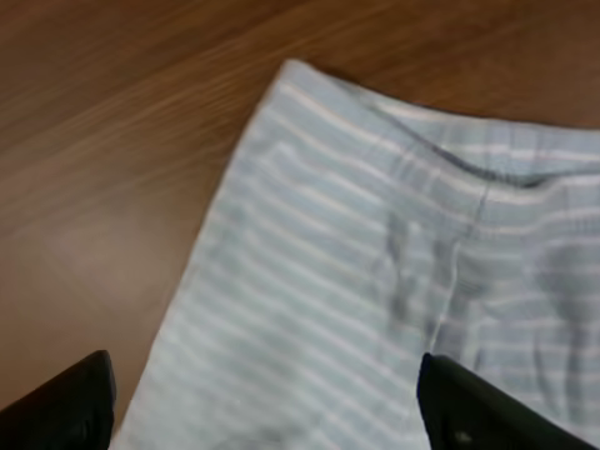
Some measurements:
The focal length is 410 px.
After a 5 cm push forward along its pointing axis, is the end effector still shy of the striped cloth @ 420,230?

Yes.

